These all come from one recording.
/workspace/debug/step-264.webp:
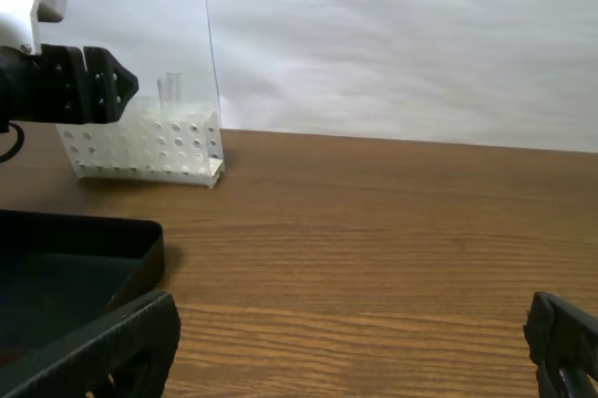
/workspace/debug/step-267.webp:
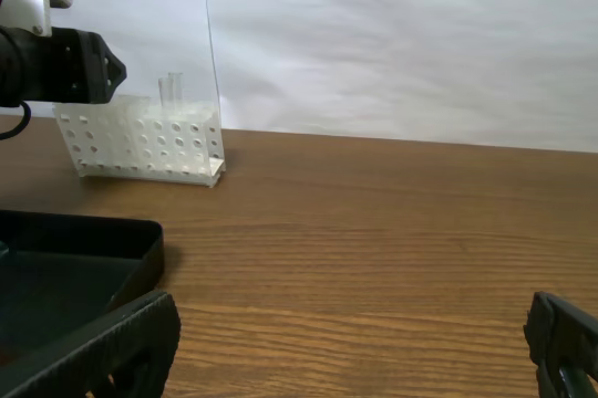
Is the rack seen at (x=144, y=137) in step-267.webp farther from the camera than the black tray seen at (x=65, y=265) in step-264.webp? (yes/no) Yes
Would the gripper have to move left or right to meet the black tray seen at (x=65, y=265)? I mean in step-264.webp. left
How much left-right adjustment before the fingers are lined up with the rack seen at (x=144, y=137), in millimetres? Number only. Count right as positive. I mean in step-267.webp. -260
